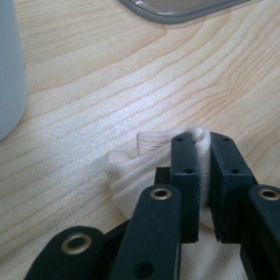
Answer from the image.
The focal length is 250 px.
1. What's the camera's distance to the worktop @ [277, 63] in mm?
around 204 mm
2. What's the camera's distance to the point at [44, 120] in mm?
around 132 mm
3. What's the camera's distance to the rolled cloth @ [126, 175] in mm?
around 104 mm
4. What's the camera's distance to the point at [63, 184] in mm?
around 119 mm
